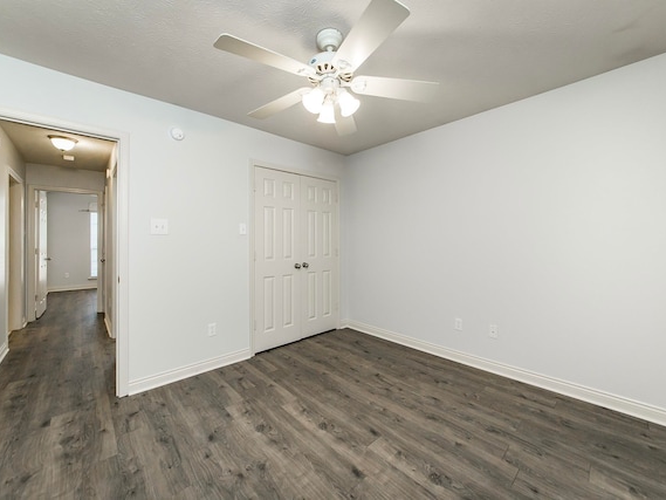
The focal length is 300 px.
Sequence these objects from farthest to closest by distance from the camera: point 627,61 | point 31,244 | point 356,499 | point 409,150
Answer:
point 31,244
point 409,150
point 627,61
point 356,499

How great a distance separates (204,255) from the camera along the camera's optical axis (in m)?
2.75

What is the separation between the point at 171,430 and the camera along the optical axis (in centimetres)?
189

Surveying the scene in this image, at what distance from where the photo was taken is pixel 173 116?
2.57 m

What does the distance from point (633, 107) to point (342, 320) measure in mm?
3418

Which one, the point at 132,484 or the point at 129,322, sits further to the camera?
the point at 129,322

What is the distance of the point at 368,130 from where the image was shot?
124 inches

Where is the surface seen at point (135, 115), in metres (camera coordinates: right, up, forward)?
(-1.60, 1.09, 2.37)

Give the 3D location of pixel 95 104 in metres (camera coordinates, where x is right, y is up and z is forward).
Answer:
(-1.78, 1.09, 2.20)

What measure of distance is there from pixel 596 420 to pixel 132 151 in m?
3.89

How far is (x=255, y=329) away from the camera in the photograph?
10.3 ft

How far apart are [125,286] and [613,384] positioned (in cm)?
371

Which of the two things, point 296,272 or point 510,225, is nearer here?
point 510,225

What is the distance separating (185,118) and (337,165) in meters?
1.93

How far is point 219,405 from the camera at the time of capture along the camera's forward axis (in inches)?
85.8

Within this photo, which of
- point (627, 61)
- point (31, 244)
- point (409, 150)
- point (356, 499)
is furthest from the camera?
point (31, 244)

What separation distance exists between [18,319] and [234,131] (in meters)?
4.00

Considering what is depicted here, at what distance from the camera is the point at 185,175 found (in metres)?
2.63

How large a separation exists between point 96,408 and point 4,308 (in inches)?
86.4

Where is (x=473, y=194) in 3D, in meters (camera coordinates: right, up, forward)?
(1.34, 0.53, 2.83)

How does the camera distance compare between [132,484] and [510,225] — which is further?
[510,225]

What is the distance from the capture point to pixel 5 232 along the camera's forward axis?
3.13m

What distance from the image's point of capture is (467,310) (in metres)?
2.88
